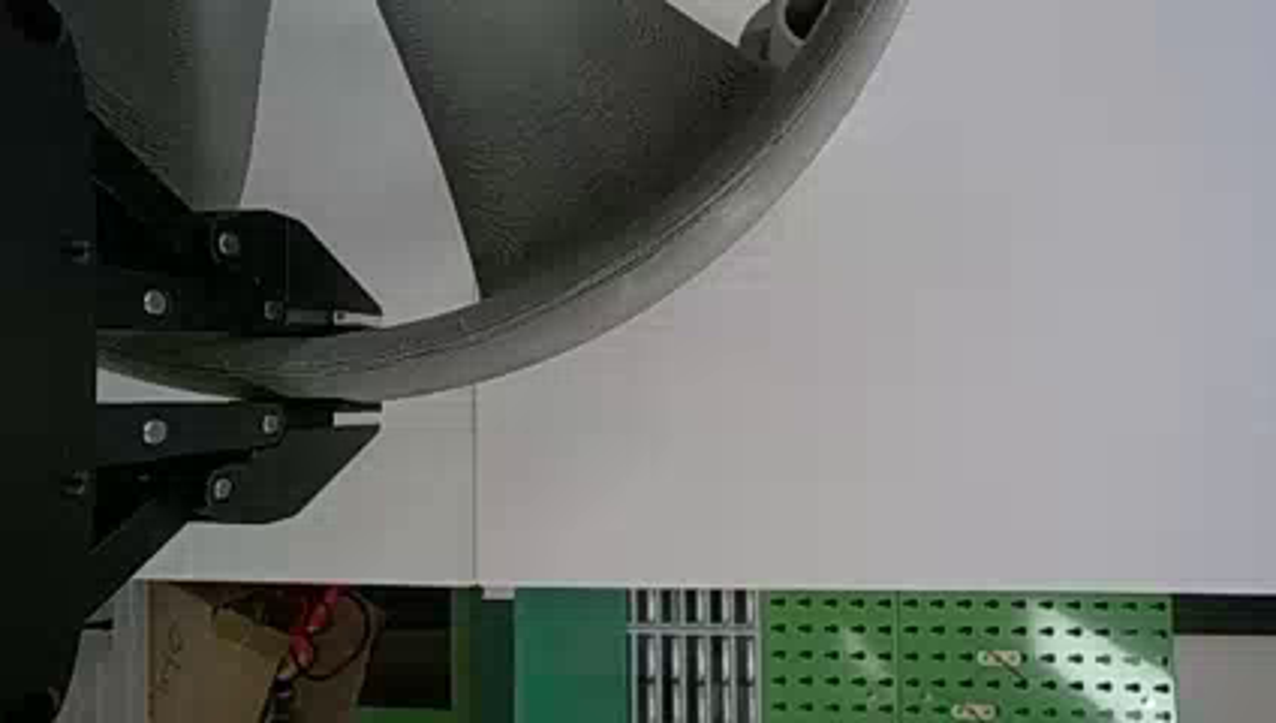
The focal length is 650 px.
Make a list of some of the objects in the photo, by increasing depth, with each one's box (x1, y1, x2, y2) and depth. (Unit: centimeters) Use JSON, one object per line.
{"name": "cardboard box", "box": [147, 584, 370, 723], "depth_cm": 74.3}
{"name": "metal grate", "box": [629, 590, 761, 723], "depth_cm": 108.4}
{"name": "green perforated board", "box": [761, 593, 1177, 723], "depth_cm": 121.7}
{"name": "metal grate", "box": [764, 593, 897, 723], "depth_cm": 121.7}

